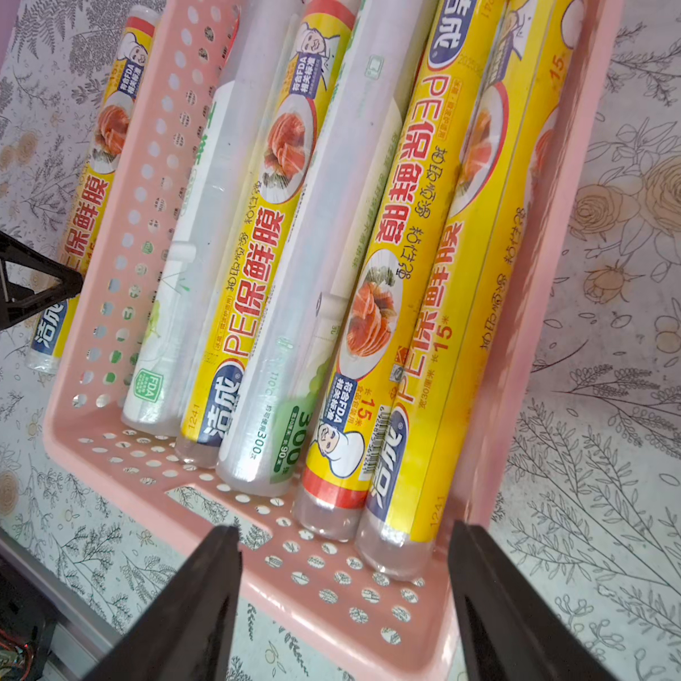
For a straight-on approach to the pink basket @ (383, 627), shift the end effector 17 mm to the right and 88 mm down.
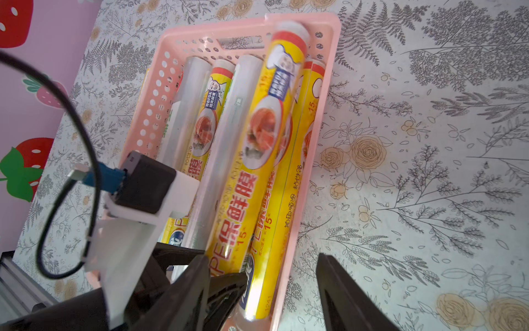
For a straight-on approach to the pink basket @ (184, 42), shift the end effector 116 mm to the left and 114 mm up.
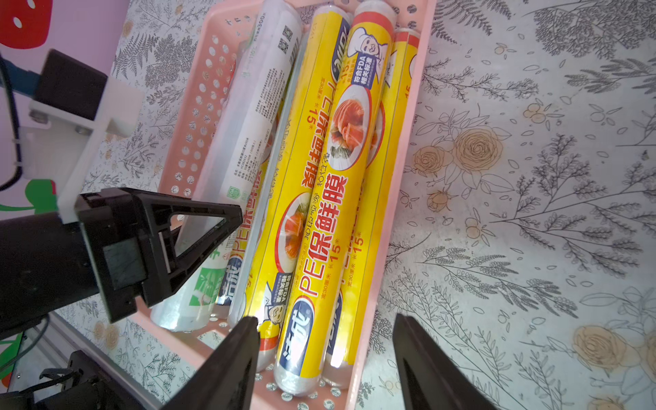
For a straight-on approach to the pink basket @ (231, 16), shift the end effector 110 mm to the left and 148 mm up.
